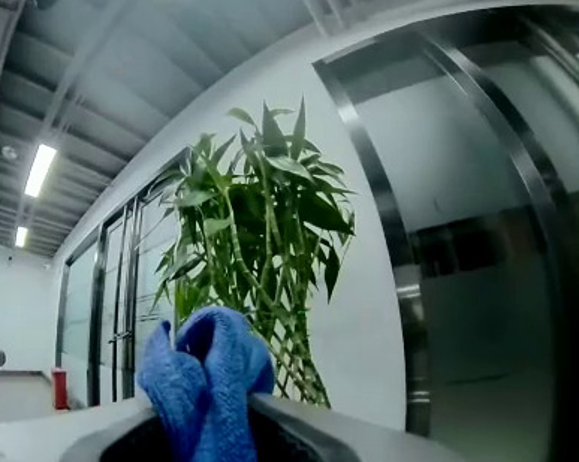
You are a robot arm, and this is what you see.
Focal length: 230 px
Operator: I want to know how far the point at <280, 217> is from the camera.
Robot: 0.61 meters.
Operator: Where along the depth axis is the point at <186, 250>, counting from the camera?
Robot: 0.58 meters.
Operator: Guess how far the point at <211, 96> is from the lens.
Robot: 1.92 meters.
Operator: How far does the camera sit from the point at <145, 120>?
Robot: 2.10 meters.
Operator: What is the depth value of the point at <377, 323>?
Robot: 0.80 meters.
